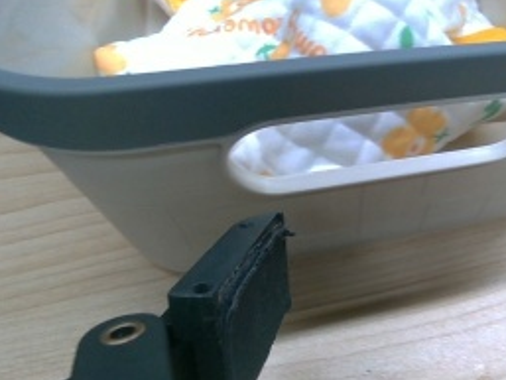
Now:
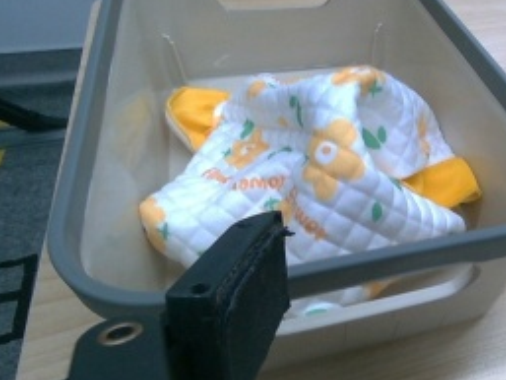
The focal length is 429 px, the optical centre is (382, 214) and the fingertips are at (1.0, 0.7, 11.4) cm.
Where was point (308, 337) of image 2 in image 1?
[313, 207]
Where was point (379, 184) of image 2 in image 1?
[411, 0]
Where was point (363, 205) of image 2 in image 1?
[388, 29]
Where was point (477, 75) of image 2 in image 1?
out of view
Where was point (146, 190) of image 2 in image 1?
[108, 41]
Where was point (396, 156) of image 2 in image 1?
out of view
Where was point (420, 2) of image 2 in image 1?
out of view
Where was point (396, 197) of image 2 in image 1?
[432, 28]
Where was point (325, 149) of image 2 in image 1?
out of view
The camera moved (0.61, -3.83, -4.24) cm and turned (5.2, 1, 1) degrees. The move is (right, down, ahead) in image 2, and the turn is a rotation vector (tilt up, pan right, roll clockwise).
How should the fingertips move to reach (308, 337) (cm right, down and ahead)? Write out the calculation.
Same point in image 1: (313, 207)
Lens distortion: small
Corrected for the turn = (313, 207) rotated by (-5.2, -1, -1) degrees = (305, 247)
Disparity in y = 247 - 337 = -90 px
Pixels from centre = 247 - 214 = 33 px
Depth = (focal length * move down - pixels from centre * move ahead) / disparity = (429 * (-3.83) - 33 * (-4.24)) / (-90) = (-1643.07 - (-139.92)) / (-90) = -1503.15 / (-90) = 16.7 cm
Right of the camera = (x - centre x) * depth / focal length = (308 - 382) * 16.7 / 429 = -2.9 cm
Down from the camera = (y - centre y) * depth / focal length = (337 - 214) * 16.7 / 429 = 4.8 cm
Offset = (right, down, depth) - fingertips = (-2.9, 4.8, 16.7) - (1.0, 0.7, 11.4) = (-3.9, 4.1, 5.3) cm
Is that point where the fingertips would close? no
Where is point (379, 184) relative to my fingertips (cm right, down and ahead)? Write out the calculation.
Same point in image 1: (411, 0)
Lens distortion: small
Corrected for the turn = (411, 0) rotated by (-5.2, -1, -1) degrees = (399, 46)
Disparity in y = 46 - 184 = -138 px
Pixels from centre = 46 - 214 = -168 px
Depth = (focal length * move down - pixels from centre * move ahead) / disparity = (429 * (-3.83) - (-168) * (-4.24)) / (-138) = (-1643.07 - 712.32) / (-138) = -2355.39 / (-138) = 17.1 cm
Right of the camera = (x - centre x) * depth / focal length = (379 - 382) * 17.1 / 429 = -0.1 cm
Down from the camera = (y - centre y) * depth / focal length = (184 - 214) * 17.1 / 429 = -1.2 cm
Offset = (right, down, depth) - fingertips = (-0.1, -1.2, 17.1) - (1.0, 0.7, 11.4) = (-1.1, -1.9, 5.7) cm
Is that point where the fingertips would close? no
